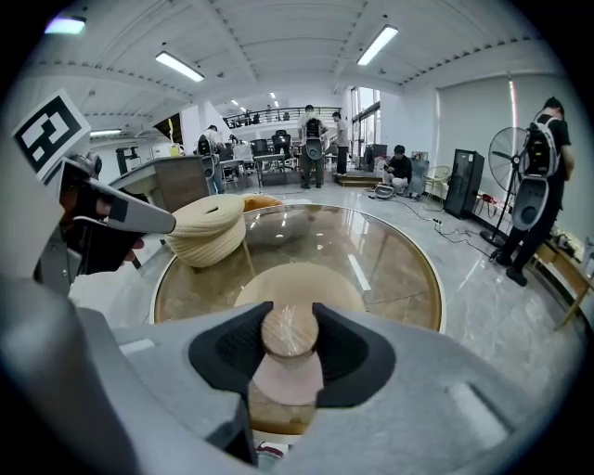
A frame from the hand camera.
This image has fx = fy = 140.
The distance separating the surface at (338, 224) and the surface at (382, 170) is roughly 3.78 meters.
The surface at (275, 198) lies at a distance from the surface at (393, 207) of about 1.86 meters.
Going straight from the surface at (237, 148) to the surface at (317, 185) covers 2.41 meters.
